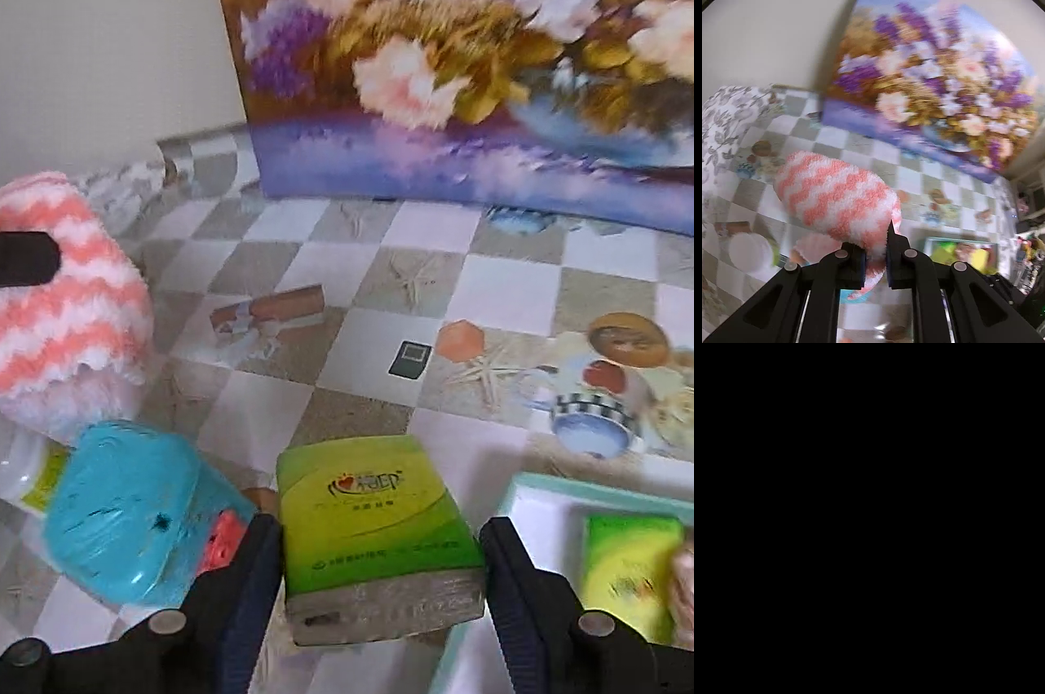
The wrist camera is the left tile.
Tell me the width of the green tissue pack @ x=377, y=539 in the real world. Tell me briefly.
Answer:
Best guess: 4.5 centimetres.
If I'm looking through this camera, how far away is the small bottle @ x=18, y=472? Tell me briefly.
Answer:
Maybe 25.1 centimetres.
